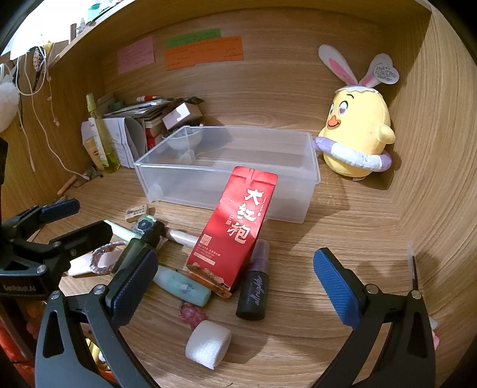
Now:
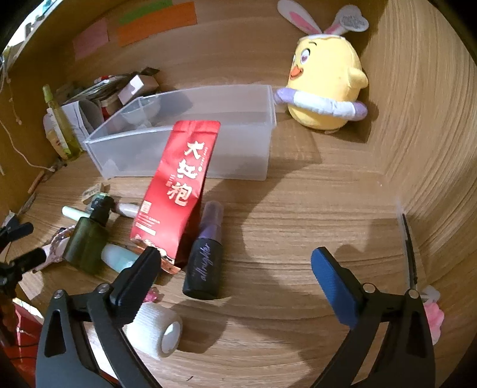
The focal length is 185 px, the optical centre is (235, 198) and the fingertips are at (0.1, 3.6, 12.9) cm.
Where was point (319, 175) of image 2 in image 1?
[346, 221]
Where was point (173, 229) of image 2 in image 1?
[232, 262]
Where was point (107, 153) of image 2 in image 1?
[157, 179]
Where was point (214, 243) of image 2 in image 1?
[264, 275]
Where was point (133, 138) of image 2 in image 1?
[187, 171]
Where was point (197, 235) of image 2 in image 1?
[249, 268]
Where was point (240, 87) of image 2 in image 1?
[282, 131]
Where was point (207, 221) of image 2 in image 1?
[257, 256]
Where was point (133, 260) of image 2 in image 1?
[187, 284]
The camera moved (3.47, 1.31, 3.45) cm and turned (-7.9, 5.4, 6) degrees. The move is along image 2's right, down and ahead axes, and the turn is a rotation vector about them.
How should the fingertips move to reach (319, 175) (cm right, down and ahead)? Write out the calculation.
In image 1: (346, 221)
Lens distortion: too large to triangulate
Depth by eye ≈ 21.5 cm
Right of the camera ≈ 10.7 cm
Down from the camera ≈ -2.8 cm
From the fingertips = (right, down, depth) − fingertips = (10.7, -2.8, 21.5) − (0.1, 3.6, 12.9) = (10.6, -6.4, 8.6) cm
Between the fingers? no
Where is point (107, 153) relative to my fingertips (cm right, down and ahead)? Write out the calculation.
In image 1: (157, 179)
Lens distortion: too large to triangulate
Depth by eye ≈ 20.6 cm
Right of the camera ≈ -17.7 cm
Down from the camera ≈ -6.3 cm
From the fingertips = (right, down, depth) − fingertips = (-17.7, -6.3, 20.6) − (0.1, 3.6, 12.9) = (-17.8, -9.9, 7.7) cm
Between the fingers? no
